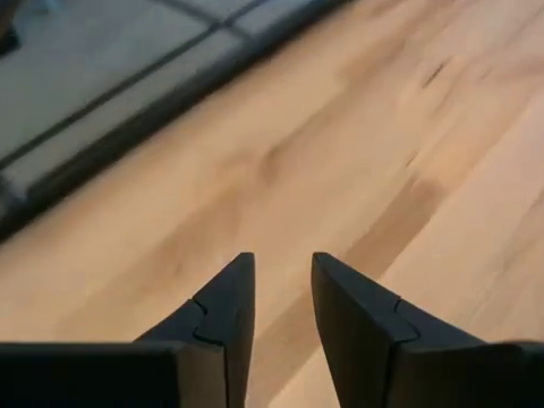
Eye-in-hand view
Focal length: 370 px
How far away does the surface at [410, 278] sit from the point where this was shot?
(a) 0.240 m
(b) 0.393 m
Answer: (a)
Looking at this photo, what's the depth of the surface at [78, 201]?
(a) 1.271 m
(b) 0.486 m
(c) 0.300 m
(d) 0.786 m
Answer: (c)
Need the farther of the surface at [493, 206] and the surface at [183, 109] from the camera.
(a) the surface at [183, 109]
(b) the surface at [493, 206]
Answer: (a)
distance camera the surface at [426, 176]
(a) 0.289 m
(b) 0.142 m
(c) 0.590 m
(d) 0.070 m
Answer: (a)
